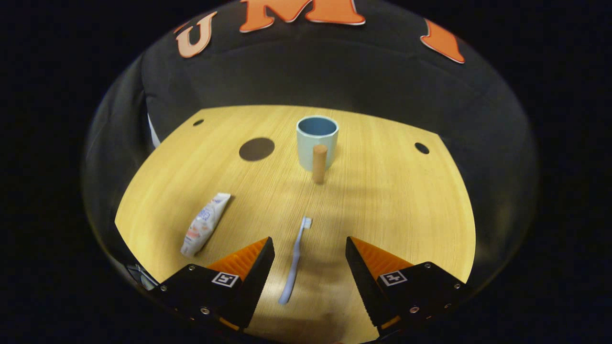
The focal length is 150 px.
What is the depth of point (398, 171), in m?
0.32
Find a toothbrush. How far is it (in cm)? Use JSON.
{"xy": [296, 254], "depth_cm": 20.6}
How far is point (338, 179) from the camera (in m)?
0.31
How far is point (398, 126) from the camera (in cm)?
43.7
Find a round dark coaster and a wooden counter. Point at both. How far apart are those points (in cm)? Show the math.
Round dark coaster: pixel (256, 149), depth ≈ 37.8 cm
Wooden counter: pixel (392, 201), depth ≈ 26.8 cm
Gap in the image plane ≈ 33.0 cm
Depth gap = 37.8 - 26.8 = 11.0 cm
Straight-line distance = √(gap in the image plane² + depth gap²) = √(33.0² + 11.0²) = 34.8 cm
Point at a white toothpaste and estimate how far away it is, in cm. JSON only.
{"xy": [205, 230], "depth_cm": 20.6}
